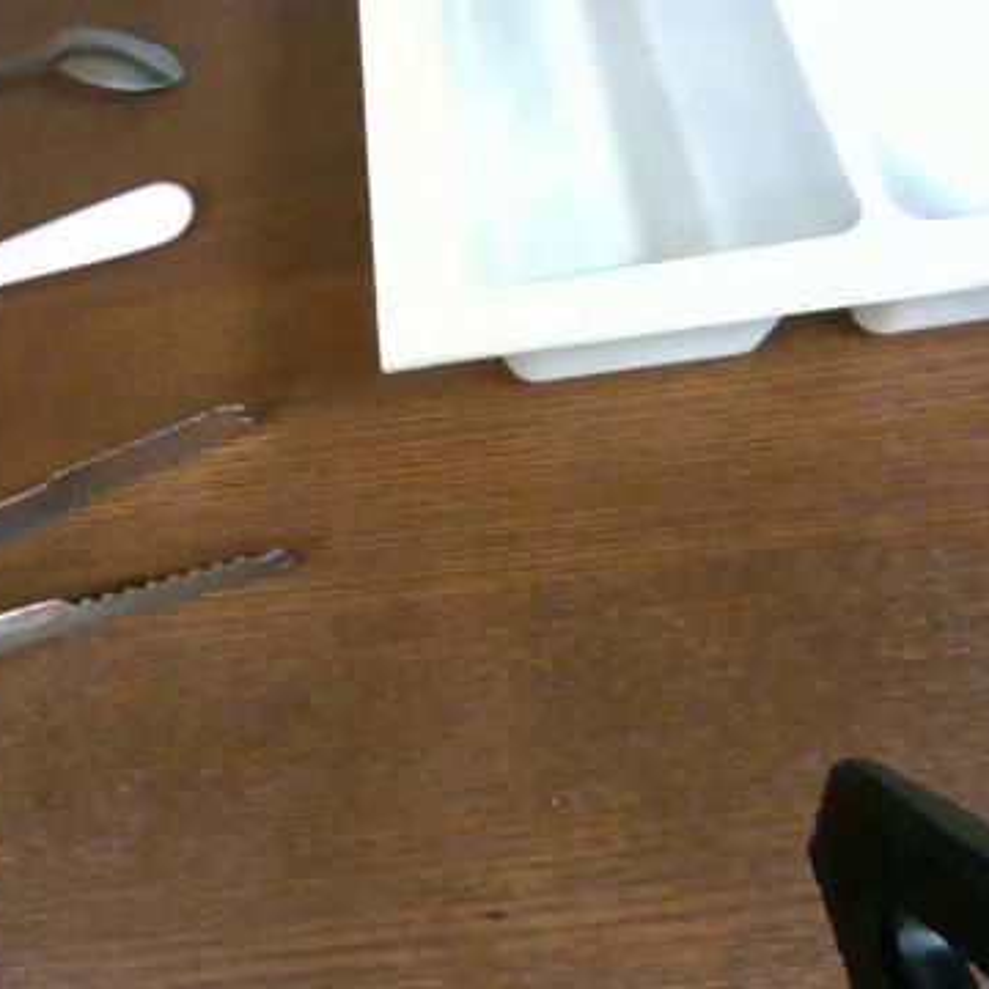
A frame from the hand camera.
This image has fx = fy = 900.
Query: Left or right: where is the spoon @ <119, 64> relative to the jaws?
Result: The answer is left.
Query: Current distance from fingertips to the white plastic knife @ <127, 223>?
Result: Around 21.1 cm to the white plastic knife @ <127, 223>.
Query: Work out how far left or right the thin metal utensil @ <48, 619> is from the claw.
Result: From here, 8.0 cm to the left.
Query: Give the depth of the spoon @ <119, 64> relative to the camera.
Result: 28.8 cm from the camera.
Query: Teleop check: in the wrist view, should I jog up or down to line up with the spoon @ <119, 64>, and how far?
Result: Approximately 7.2 cm up.
